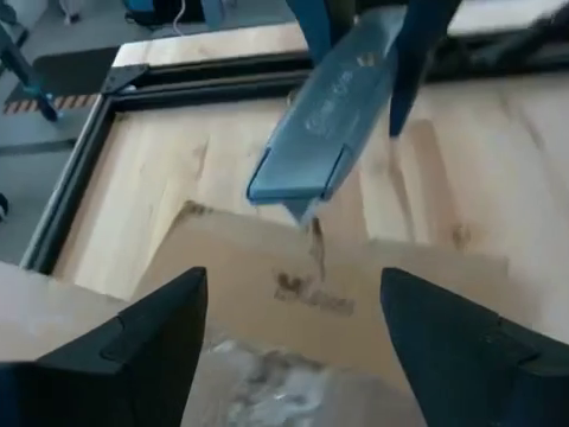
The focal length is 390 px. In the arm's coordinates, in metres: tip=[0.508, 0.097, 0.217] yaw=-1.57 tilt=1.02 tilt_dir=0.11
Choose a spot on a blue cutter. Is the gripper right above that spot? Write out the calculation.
Blue cutter: pixel (369, 71)
Going straight down, the gripper lands at: (329, 425)
Gap right in the picture ≈ 0.036 m
Gap up in the picture ≈ 0.089 m
Picture right, in the arm's axes = (cos(yaw), sin(yaw)) = (cos(-1.57), sin(-1.57)) = (0.001, -1.000)
Picture up, in the arm's axes = (-sin(yaw), cos(yaw)) = (1.000, 0.001)
Move = gap right × picture right + gap up × picture up = 0.036 × (0.001, -1.000) + 0.089 × (1.000, 0.001) = (0.089, -0.036) m
New position = tip + move = (0.508, 0.097) + (0.089, -0.036) = (0.597, 0.061) m
Distance to move = √(0.089² + (-0.036)²) = 0.096 m
Lined up (within 0.02 m)? 0.096 ≥ 0.02, so no
